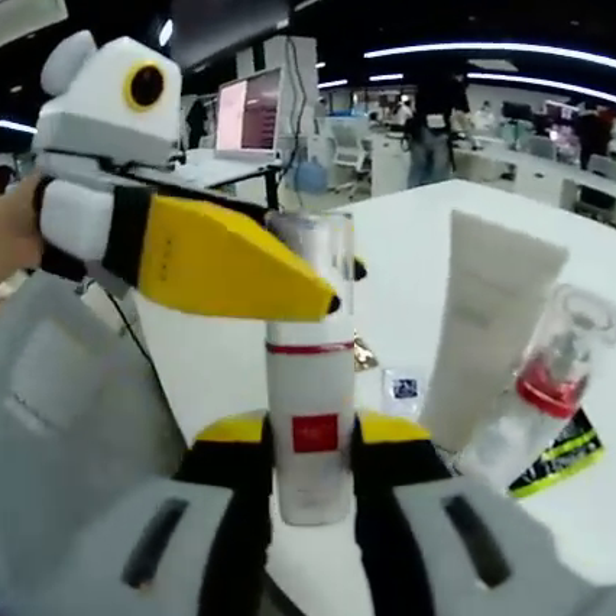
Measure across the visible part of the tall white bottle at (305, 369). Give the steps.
Physical size ≈ 2.6 cm
Opposite edges: (268, 369), (353, 369)
Size in pixels = 353 − 268 = 85 px
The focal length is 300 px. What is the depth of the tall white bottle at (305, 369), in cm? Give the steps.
Depth = focal length × physical size ÷ size in pixels = 300 × 2.6 ÷ 85 = 9.2 cm
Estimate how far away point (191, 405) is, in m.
0.26
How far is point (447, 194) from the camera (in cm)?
87.3
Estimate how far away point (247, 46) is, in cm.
52.7
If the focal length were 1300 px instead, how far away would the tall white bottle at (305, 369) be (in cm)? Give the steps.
Depth = focal length × physical size ÷ size in pixels = 1300 × 2.6 ÷ 85 = 39.8 cm
